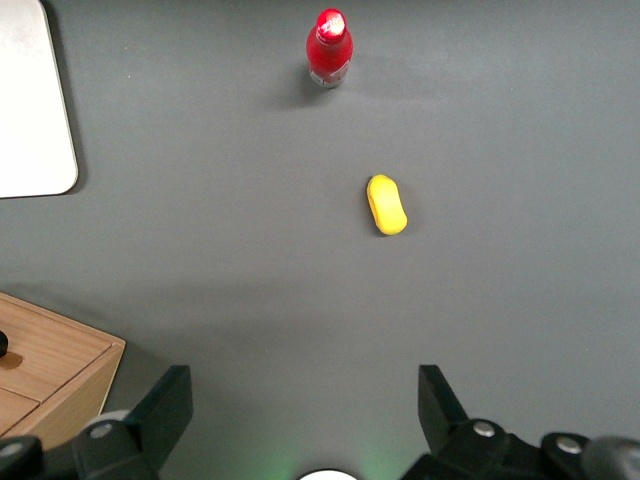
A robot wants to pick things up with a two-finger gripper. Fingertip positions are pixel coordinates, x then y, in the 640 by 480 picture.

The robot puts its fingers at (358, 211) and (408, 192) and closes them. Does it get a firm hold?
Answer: Yes

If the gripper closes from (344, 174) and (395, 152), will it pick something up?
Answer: No

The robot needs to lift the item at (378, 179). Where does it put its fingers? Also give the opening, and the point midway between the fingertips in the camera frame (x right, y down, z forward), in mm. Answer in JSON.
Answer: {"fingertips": [[363, 210], [403, 196]], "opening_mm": 60, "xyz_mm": [84, -52, 549]}

